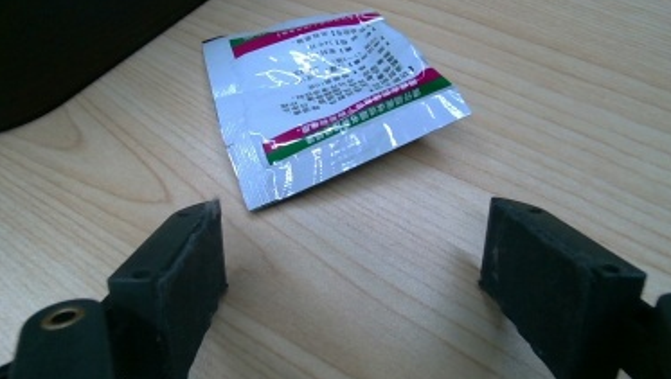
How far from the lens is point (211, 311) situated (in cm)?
8.2

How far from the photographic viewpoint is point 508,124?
5.28 inches

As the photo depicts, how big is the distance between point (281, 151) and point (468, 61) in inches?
3.30

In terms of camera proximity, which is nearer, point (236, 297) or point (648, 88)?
point (236, 297)

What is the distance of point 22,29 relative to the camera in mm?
111

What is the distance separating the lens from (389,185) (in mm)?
120

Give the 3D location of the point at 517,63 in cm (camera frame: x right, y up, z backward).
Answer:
(6.8, 4.7, -15.0)

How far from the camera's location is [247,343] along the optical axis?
95 mm

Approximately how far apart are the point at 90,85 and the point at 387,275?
0.408 ft

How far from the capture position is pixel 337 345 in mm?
96

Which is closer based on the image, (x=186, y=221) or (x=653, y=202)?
(x=186, y=221)

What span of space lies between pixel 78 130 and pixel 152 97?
26 mm

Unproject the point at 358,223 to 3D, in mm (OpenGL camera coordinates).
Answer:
(7, -10, -113)

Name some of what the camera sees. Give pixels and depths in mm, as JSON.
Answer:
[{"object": "sachet", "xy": [328, 88], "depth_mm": 126}]

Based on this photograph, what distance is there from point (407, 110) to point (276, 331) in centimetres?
7.1

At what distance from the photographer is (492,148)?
12.9 centimetres

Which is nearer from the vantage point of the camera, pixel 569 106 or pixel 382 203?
pixel 382 203

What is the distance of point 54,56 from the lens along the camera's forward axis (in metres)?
0.12
